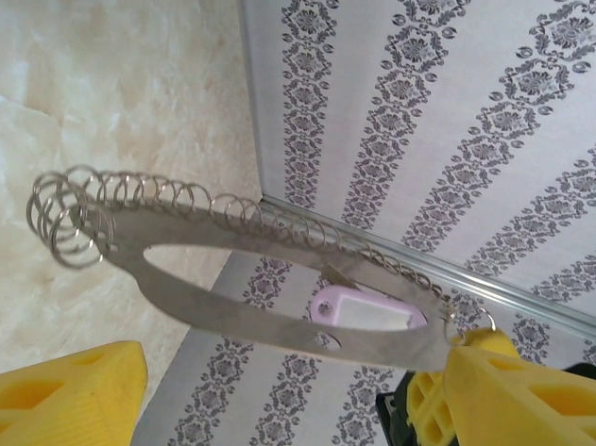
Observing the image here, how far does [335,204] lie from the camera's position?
78.0 cm

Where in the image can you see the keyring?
[360,308]

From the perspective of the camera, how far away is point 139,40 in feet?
0.973

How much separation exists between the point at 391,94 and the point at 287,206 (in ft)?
1.330

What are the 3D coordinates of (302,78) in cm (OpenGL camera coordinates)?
(0.7, 20.6, -53.1)

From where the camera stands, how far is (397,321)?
15.3cm

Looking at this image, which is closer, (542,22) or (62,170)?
(62,170)

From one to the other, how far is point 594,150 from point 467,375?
1.651 ft

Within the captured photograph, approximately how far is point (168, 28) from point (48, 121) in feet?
0.460

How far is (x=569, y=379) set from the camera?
2.85 inches

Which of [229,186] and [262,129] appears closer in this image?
[229,186]

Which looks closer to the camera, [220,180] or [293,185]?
[220,180]

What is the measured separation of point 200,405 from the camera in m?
0.680

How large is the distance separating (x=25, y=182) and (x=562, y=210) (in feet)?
2.137

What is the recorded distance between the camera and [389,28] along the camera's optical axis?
42.2 cm

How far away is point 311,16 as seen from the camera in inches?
17.50

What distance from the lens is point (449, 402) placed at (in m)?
0.092

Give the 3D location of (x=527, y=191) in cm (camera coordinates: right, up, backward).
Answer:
(33.8, 4.6, -54.7)
